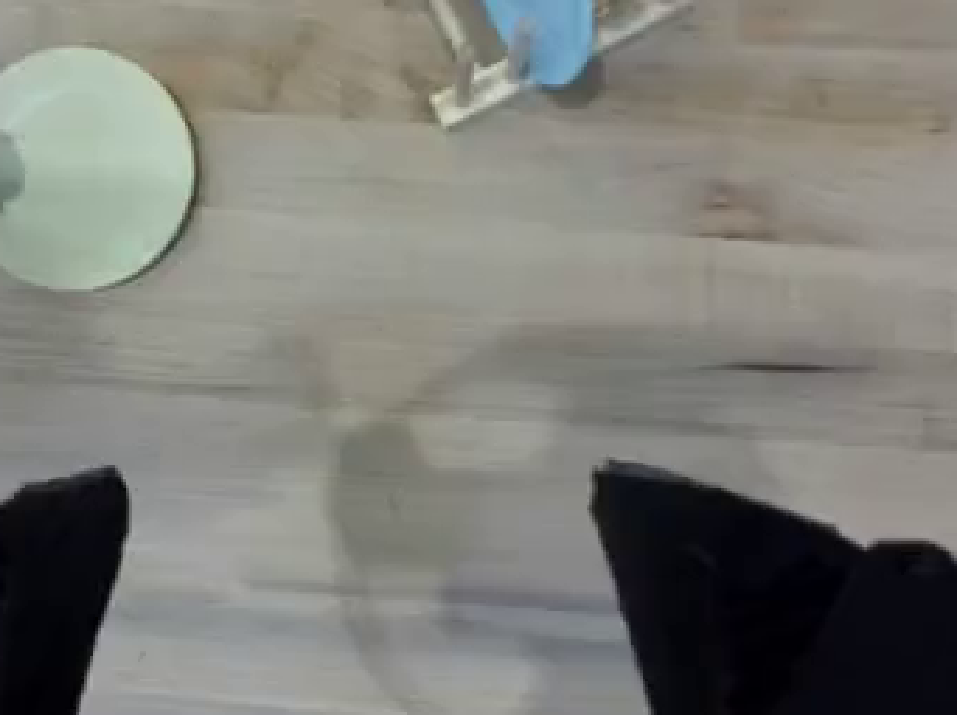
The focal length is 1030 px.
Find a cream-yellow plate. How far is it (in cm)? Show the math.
Pixel: (74, 155)
Endpoints: (74, 49), (74, 290)
Size in the image = 290 - 49 = 241 px
True size: about 11.5 cm
Depth = focal length * true size / size in the image = 1030 * 11.5 / 241 = 49.1 cm
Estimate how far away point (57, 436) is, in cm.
49.6
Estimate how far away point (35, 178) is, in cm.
49.4
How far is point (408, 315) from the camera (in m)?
0.486
